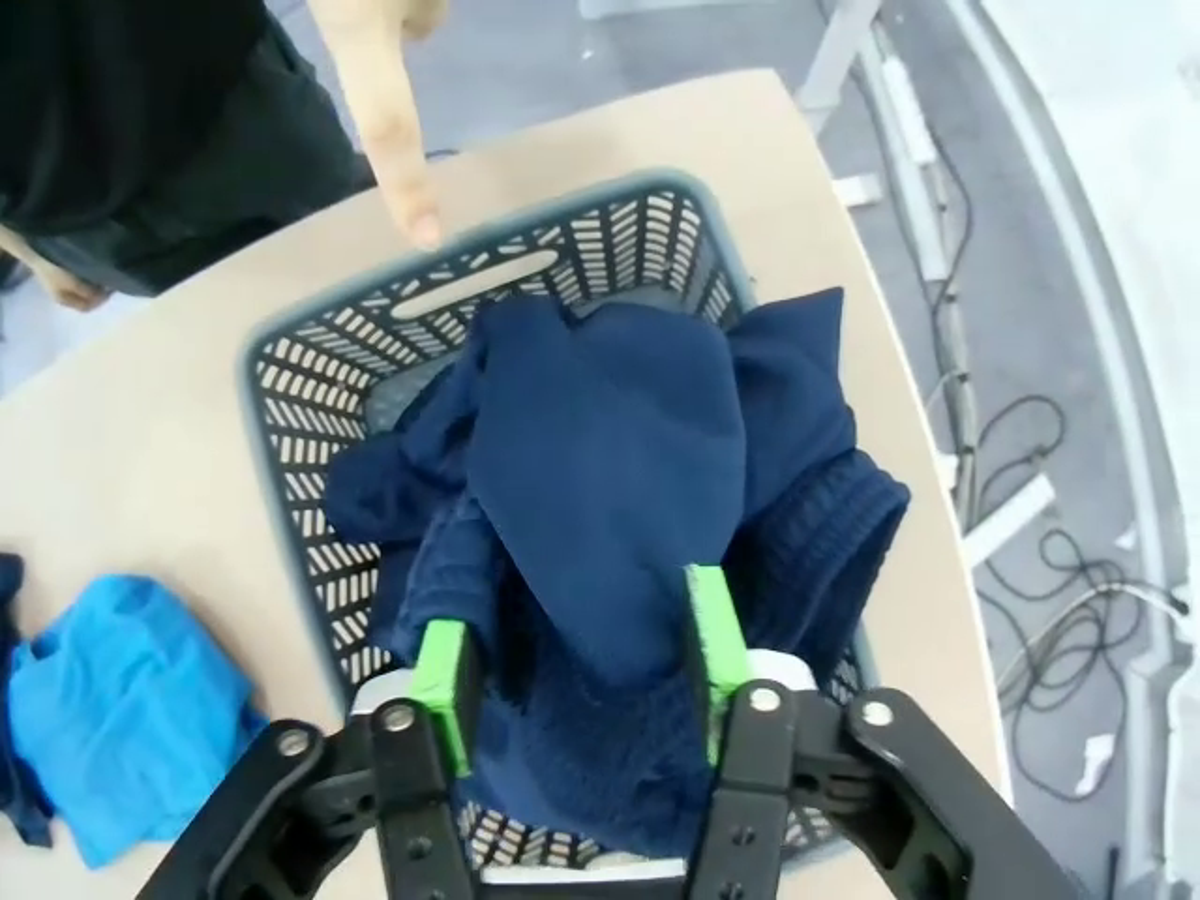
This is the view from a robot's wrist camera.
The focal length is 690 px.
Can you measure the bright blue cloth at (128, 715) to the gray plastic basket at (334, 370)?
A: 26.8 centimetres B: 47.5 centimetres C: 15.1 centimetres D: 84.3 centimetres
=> A
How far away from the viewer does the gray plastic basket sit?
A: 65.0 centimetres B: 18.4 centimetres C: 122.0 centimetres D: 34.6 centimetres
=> D
